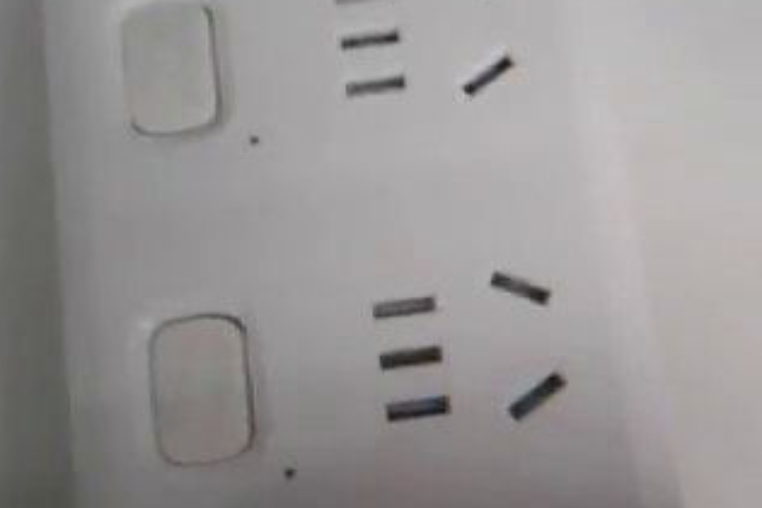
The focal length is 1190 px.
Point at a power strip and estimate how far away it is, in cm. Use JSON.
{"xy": [364, 397], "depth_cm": 14.2}
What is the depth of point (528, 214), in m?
0.15
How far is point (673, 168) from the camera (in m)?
0.18
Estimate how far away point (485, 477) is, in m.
0.14
